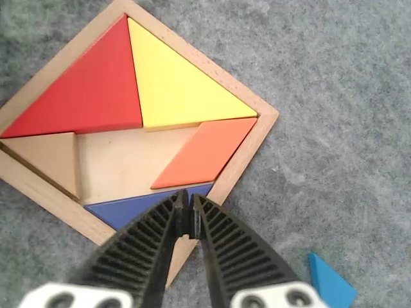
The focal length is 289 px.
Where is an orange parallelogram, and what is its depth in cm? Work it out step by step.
Position in the image: (205, 151)
Edges: (187, 140), (223, 168)
Span in pixels = √((223 − 187)² + (168 − 140)²) = 46 px
Actual span ≈ 2.6 cm
Depth = focal length × actual span / span in pixels = 289 × 2.6 / 46 = 16.3 cm
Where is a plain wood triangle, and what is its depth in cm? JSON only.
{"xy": [48, 157], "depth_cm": 14.6}
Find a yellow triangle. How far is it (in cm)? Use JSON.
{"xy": [176, 84], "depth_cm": 17.0}
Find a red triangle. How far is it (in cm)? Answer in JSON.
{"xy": [91, 84], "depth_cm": 15.8}
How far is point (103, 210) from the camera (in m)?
0.15
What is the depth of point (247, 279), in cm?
8.3
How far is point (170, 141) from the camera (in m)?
0.17
